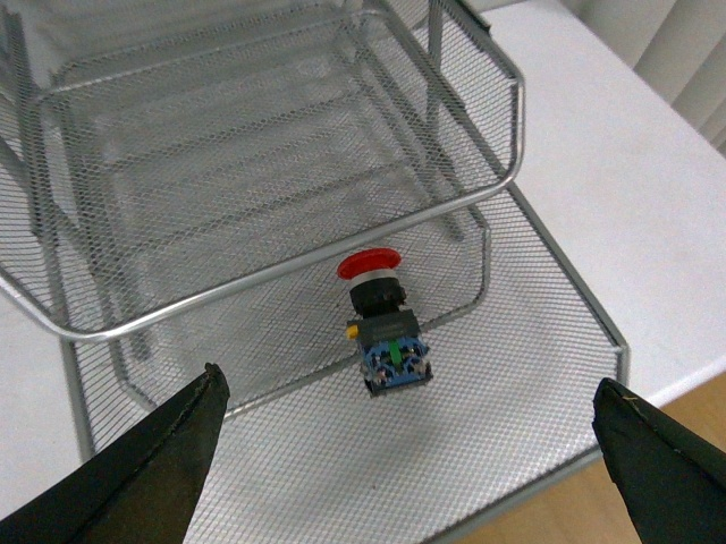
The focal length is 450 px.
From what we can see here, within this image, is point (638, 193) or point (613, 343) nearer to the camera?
point (613, 343)

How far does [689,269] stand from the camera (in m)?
0.383

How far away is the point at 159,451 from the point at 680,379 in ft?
1.258

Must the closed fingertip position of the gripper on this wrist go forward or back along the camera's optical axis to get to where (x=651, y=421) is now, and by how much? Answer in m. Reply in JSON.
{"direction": "back", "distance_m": 0.018}

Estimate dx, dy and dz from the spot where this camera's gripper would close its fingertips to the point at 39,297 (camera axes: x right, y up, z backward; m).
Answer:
(-0.149, 0.013, -0.093)

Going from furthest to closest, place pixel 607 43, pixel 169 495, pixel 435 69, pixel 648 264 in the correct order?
pixel 607 43, pixel 648 264, pixel 435 69, pixel 169 495

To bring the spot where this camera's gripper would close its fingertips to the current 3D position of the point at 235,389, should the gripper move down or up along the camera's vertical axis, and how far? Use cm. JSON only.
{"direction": "down", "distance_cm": 5.4}

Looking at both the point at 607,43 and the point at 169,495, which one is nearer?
the point at 169,495

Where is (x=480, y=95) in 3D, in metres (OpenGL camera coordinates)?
(0.070, 0.108, -0.267)

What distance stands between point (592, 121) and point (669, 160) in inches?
3.23

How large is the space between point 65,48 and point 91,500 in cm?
36.4

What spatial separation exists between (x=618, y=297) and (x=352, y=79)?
30.8 cm

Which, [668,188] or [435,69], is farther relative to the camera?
[668,188]

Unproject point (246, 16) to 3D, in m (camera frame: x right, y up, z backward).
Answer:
(-0.091, 0.206, -0.352)

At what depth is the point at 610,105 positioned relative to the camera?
0.474 metres

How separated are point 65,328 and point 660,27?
2.123ft

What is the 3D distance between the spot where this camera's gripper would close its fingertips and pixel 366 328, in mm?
143

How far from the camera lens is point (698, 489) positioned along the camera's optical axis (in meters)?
0.073

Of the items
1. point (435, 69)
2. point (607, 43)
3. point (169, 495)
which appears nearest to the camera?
point (169, 495)

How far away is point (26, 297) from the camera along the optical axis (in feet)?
0.577

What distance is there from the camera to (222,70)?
37.4 centimetres

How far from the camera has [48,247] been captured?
0.213 meters

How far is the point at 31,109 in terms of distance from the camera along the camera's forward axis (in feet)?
0.959

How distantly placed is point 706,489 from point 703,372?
0.344m

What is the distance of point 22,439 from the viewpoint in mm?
304

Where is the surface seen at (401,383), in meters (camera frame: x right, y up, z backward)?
(0.020, -0.054, -0.234)

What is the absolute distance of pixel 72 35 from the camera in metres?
0.317
